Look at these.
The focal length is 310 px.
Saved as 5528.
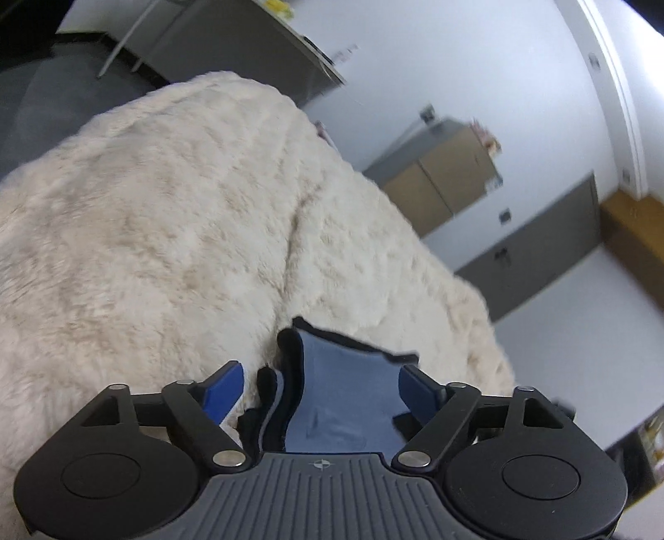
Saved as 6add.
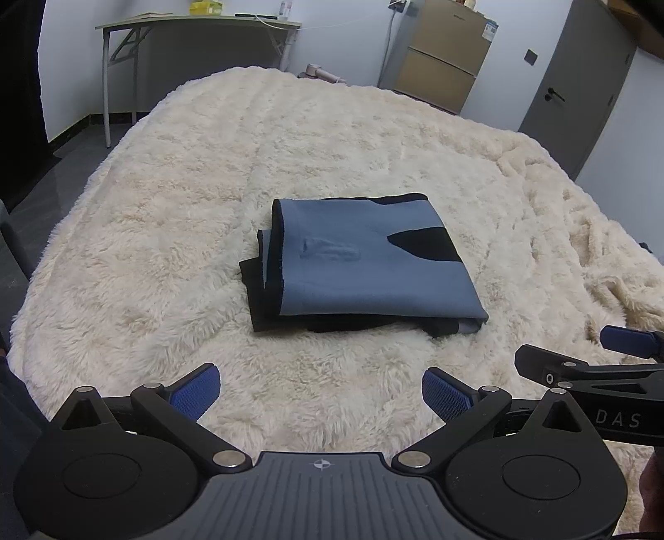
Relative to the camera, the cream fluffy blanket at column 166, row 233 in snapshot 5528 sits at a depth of 0.18m.
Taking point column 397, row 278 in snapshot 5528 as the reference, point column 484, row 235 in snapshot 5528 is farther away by 1.37m.
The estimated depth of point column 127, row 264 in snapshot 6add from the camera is 0.24m.
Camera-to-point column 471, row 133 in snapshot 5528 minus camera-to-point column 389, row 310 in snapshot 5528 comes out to 0.72m.
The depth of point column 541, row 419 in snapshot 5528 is 0.07m.
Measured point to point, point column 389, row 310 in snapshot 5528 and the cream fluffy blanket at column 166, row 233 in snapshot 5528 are 0.36m apart.
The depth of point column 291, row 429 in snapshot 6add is 0.21m.
